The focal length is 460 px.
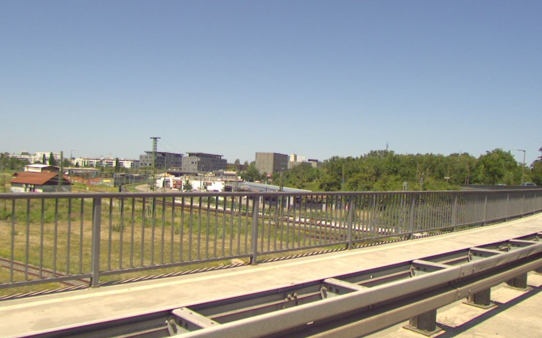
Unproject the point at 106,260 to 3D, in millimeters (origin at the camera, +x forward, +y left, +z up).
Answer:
(43906, 16082, -8582)

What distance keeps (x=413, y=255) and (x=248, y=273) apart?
36.2 metres

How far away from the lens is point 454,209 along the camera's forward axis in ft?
38.2

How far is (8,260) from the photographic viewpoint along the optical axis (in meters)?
44.1

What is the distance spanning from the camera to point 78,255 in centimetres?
4567

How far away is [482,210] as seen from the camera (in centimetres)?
1316

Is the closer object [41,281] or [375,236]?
[375,236]

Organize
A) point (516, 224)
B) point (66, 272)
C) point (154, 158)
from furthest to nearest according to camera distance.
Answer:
1. point (154, 158)
2. point (66, 272)
3. point (516, 224)

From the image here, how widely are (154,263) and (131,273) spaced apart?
5.34 m

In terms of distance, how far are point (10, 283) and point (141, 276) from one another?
10050mm

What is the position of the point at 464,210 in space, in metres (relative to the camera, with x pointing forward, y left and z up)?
(12.12, -4.88, -1.01)

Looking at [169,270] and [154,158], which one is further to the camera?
[154,158]

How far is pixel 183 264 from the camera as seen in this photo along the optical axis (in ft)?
147

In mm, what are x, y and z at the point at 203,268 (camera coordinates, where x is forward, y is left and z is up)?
(43240, 6443, -9109)

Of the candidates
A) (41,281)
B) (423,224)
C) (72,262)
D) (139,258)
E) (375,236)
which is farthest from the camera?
(139,258)

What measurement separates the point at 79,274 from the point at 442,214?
3588 cm

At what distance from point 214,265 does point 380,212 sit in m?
37.9

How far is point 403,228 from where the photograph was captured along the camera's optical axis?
9642 millimetres

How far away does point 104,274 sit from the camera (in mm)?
39030

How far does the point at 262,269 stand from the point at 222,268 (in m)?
3.91

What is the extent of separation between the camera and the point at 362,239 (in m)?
8.43

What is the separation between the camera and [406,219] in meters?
9.72

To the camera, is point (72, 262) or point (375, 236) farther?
point (72, 262)
